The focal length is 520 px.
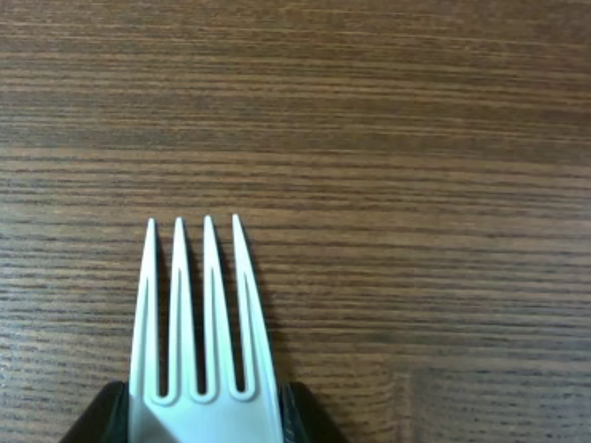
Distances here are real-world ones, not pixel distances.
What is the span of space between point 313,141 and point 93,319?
0.213ft

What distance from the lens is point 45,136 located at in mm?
115

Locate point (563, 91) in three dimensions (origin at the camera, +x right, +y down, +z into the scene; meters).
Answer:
(0.066, -0.032, 0.141)

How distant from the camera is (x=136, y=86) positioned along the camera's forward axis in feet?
0.402

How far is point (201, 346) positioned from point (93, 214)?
0.126ft

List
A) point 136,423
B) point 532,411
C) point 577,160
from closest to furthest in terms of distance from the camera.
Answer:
point 136,423, point 532,411, point 577,160

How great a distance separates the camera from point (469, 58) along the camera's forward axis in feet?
0.459

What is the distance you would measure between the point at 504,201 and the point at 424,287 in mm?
29

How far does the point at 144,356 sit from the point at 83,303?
0.019 metres

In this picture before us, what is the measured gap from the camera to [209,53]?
129 mm

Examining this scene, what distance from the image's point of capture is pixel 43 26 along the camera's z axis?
124mm

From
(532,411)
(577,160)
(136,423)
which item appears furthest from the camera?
(577,160)

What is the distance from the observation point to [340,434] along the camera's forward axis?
0.241 feet

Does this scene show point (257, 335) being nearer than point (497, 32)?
Yes

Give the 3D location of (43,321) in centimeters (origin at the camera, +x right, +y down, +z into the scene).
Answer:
(-5.3, 2.1, 10.2)

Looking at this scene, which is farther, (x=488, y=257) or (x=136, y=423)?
(x=488, y=257)

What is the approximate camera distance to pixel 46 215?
0.109m

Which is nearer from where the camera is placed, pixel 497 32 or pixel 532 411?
pixel 532 411

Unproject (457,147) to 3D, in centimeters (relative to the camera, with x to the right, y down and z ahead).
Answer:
(3.8, -1.8, 13.1)

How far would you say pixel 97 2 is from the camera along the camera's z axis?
128 millimetres

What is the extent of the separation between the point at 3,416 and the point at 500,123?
13.1 cm

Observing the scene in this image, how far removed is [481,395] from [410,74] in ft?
0.252

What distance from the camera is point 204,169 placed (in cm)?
11.9
